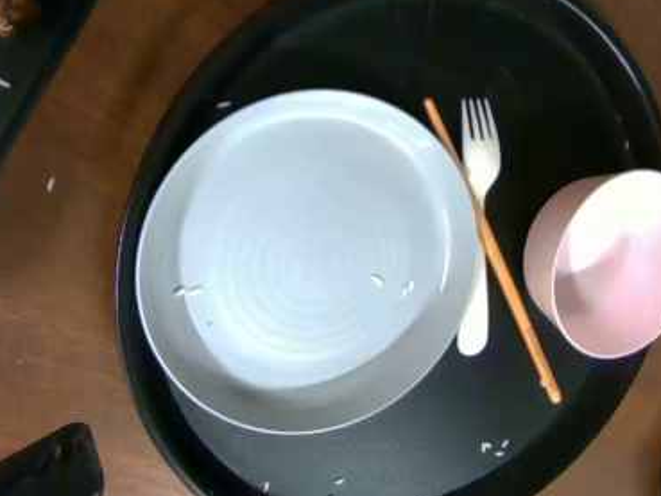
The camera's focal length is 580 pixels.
(1) How far back from the lens is the point at (654, 192)? (in centimeters)
Solution: 33.8
(2) How far is the point at (586, 226) from me, looking through this camera? (in centimeters)
Solution: 37.6
(3) How far away does the point at (400, 129) sit from the point where this was shot? (in centimeters)
Solution: 31.6
(4) What's the depth of the point at (249, 51) in this frame? (in centimeters)
Solution: 28.7
